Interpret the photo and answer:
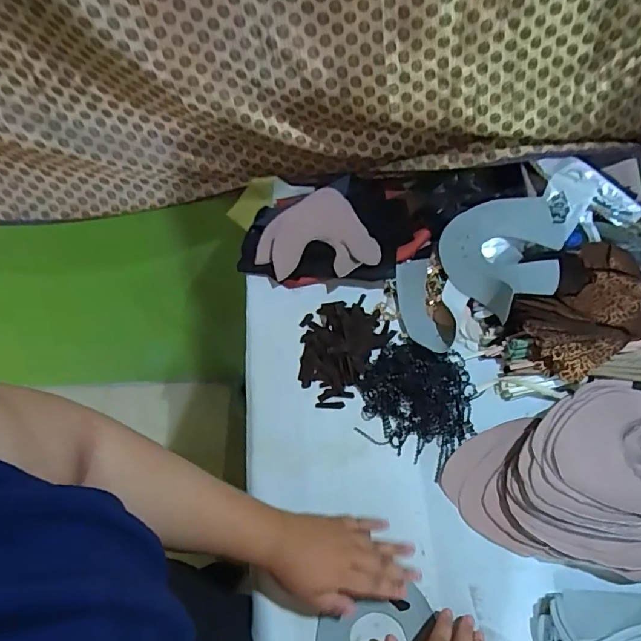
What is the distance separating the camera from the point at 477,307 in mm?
715

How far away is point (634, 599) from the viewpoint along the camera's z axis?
1.534ft

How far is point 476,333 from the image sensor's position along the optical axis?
0.699 meters

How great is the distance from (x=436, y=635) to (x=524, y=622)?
0.112 metres

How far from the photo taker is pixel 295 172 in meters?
0.919

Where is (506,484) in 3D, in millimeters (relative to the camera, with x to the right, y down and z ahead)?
(229, 204, 555)

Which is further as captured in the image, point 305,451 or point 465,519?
point 305,451

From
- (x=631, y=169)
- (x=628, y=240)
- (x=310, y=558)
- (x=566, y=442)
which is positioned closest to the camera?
(x=310, y=558)

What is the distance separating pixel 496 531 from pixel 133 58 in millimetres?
789

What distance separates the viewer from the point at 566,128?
77.0cm

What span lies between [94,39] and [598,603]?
93.2cm

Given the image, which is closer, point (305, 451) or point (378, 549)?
point (378, 549)

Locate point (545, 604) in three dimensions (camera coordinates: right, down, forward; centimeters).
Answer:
(25.6, 32.3, 49.0)

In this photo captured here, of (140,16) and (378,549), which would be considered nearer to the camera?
(378,549)

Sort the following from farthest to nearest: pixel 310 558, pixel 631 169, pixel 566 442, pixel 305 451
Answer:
pixel 631 169, pixel 305 451, pixel 566 442, pixel 310 558

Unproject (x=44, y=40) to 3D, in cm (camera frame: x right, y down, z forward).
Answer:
(-38.1, -37.5, 73.8)

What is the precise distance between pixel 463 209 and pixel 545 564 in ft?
1.626

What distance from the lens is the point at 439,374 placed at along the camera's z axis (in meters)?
0.650

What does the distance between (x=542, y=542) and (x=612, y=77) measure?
25.72 inches

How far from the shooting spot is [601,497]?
0.513 m

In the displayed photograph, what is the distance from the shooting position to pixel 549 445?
554mm

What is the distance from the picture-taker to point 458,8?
2.240 feet

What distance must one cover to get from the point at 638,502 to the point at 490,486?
0.159 metres
